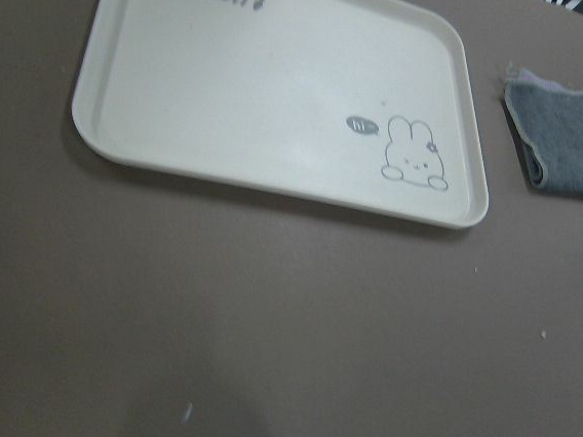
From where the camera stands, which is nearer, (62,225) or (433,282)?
(62,225)

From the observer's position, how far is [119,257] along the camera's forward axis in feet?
0.911

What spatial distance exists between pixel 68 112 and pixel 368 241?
0.708 ft

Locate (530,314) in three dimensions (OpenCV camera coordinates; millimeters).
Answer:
(181, 73, 358)

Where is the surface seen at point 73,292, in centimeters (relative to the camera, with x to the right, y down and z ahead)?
(-11.9, 4.1, 26.2)

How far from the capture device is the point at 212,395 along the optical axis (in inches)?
10.32

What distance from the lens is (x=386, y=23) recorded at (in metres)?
0.444

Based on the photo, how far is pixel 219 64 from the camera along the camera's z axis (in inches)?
14.16

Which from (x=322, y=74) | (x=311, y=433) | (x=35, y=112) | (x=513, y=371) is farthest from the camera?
(x=322, y=74)

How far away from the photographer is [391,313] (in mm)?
320

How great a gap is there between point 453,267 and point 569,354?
11.1cm

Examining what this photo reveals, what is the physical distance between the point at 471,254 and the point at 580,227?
131mm

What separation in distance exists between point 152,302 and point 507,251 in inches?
10.75

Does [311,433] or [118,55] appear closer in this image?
[311,433]

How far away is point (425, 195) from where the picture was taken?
372 millimetres

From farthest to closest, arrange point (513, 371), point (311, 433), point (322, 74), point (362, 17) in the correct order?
point (362, 17) → point (322, 74) → point (513, 371) → point (311, 433)

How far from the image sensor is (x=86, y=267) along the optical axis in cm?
26.9

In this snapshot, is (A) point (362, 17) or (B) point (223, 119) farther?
(A) point (362, 17)

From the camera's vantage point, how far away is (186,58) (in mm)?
351

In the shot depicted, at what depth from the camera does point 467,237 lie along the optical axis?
37.0 cm

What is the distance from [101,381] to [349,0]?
372mm

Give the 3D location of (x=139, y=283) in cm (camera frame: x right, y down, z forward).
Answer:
(-8.8, 3.8, 27.5)

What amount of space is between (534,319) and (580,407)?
0.223 feet
